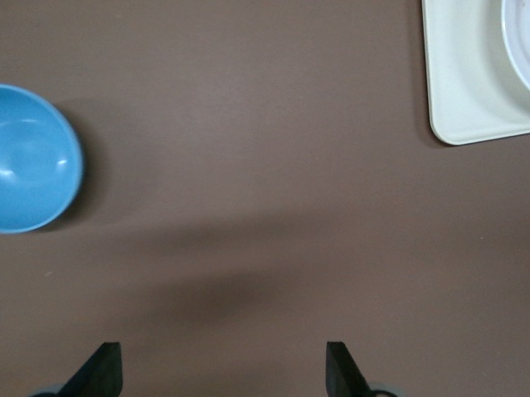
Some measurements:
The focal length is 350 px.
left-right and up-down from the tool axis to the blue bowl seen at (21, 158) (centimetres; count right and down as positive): [-22.2, -10.7]
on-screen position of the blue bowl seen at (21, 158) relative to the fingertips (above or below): above
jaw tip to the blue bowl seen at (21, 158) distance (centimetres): 31.5
